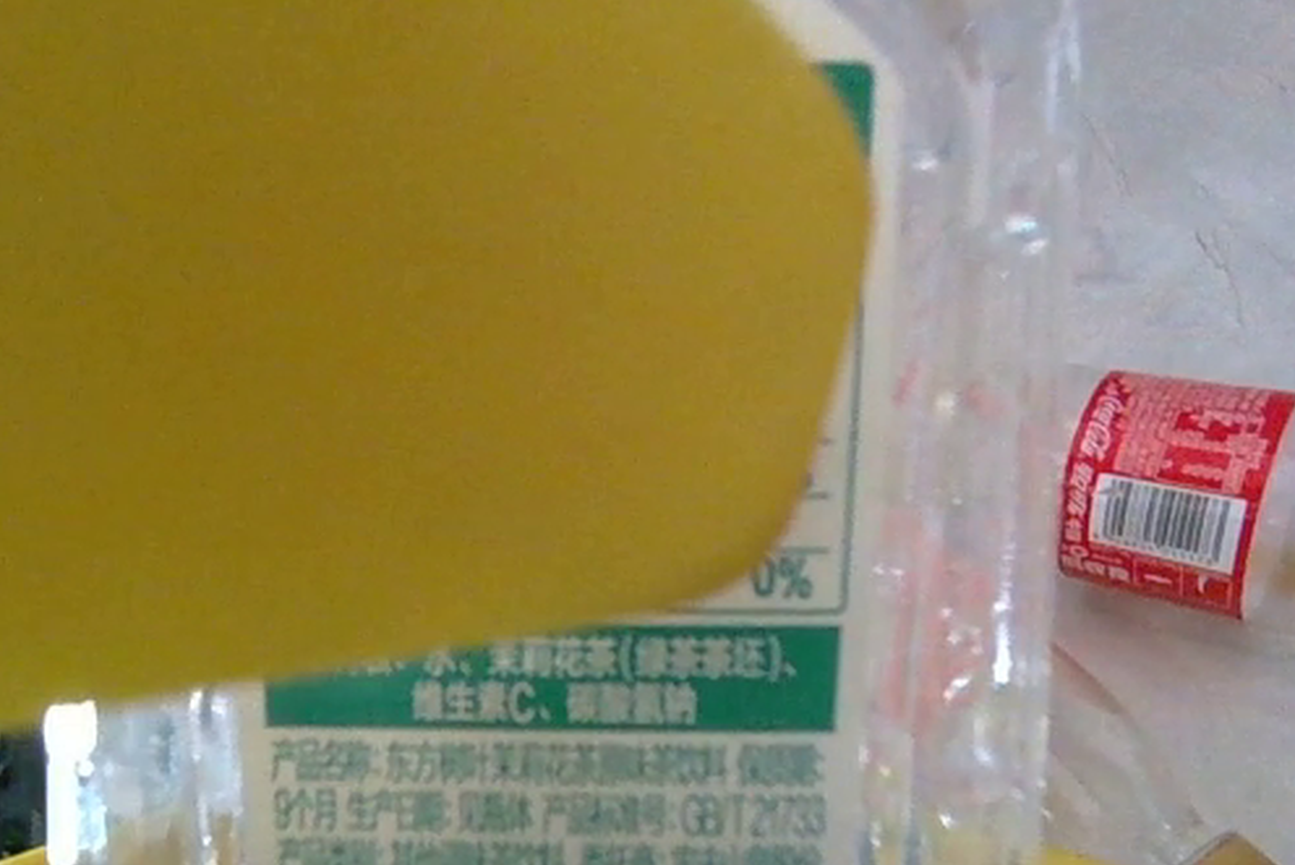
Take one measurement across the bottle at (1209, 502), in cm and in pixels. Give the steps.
True span ≈ 5.9 cm
Endpoints: (1198, 608), (1223, 384)
Apparent span = √((1223 − 1198)² + (608 − 384)²) = 225 px
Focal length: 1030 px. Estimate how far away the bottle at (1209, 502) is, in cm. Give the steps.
Depth = focal length × true span / apparent span = 1030 × 5.9 / 225 = 27.0 cm
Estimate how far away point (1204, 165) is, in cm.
38.5
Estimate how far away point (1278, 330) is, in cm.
33.3
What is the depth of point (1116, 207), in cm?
39.3
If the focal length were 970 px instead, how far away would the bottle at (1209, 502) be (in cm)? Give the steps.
Depth = focal length × true span / apparent span = 970 × 5.9 / 225 = 25.4 cm
